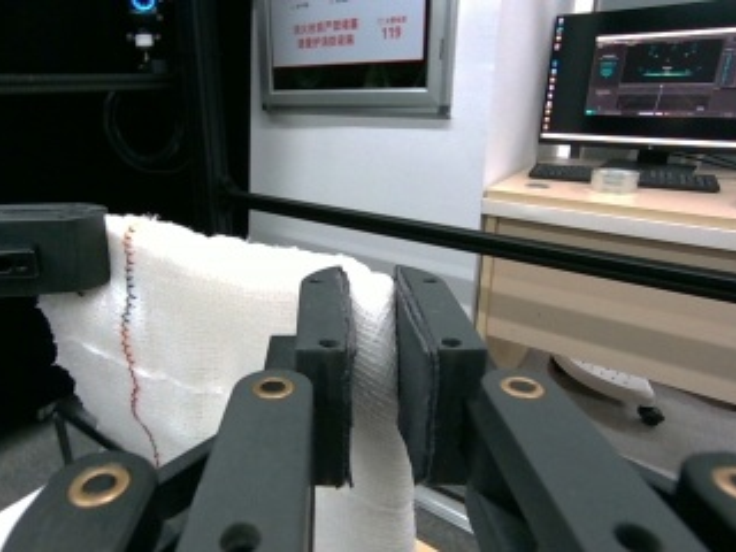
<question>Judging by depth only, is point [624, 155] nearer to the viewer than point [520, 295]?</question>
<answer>Nope.</answer>
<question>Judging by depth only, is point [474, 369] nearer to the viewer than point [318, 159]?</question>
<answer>Yep.</answer>
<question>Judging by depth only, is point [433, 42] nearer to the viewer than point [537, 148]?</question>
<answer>Yep.</answer>
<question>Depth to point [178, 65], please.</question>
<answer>4.2 feet.</answer>
